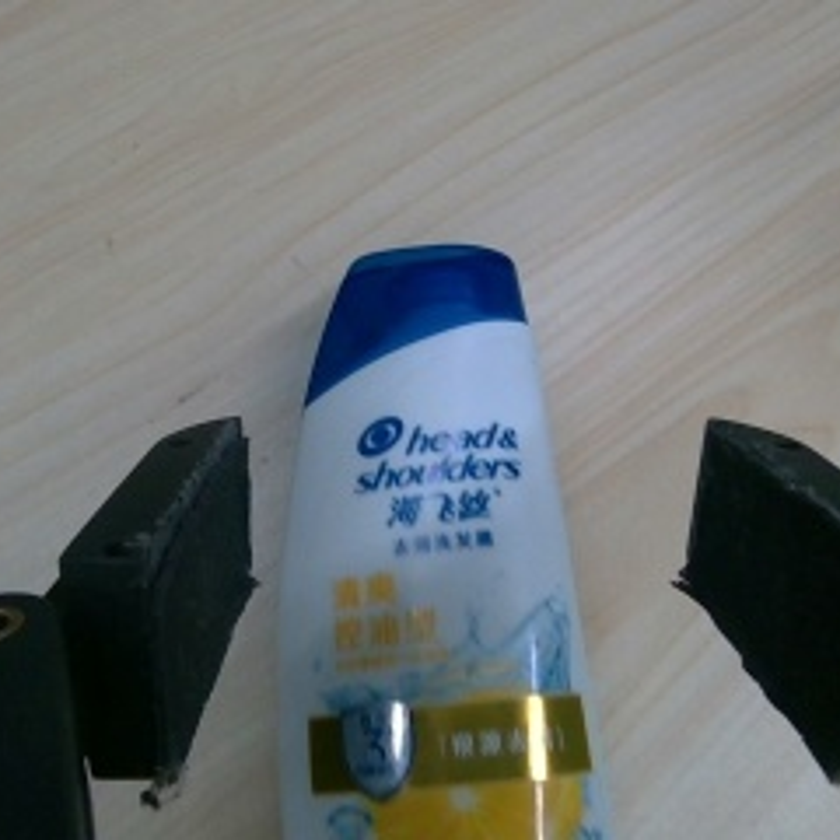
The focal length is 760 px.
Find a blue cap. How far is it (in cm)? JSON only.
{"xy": [428, 288], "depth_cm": 16.6}
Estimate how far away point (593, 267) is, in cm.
21.1
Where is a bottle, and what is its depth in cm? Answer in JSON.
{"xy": [439, 740], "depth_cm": 13.1}
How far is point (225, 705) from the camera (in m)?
0.164
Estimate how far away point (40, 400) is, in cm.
18.9
